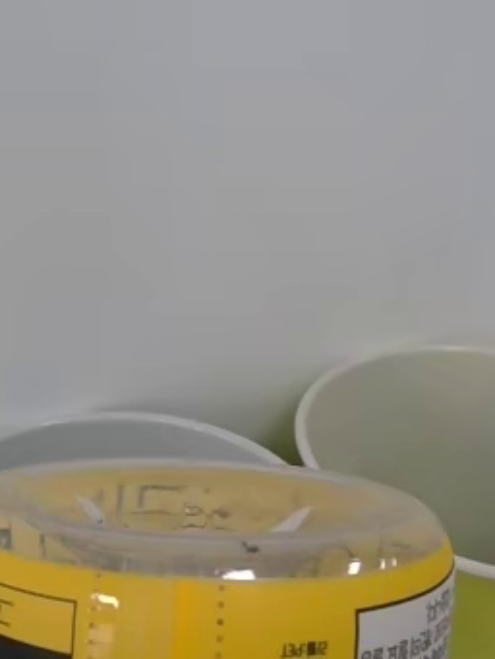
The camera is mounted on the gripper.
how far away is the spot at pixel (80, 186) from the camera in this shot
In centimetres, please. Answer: 35.3 centimetres.
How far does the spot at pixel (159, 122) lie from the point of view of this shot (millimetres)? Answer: 359 millimetres.
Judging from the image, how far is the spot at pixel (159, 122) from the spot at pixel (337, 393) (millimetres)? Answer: 185 millimetres.
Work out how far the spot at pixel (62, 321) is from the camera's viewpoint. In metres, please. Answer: 0.377 metres.
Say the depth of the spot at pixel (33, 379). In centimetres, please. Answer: 38.4 centimetres.
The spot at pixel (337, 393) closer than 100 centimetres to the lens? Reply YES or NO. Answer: YES.
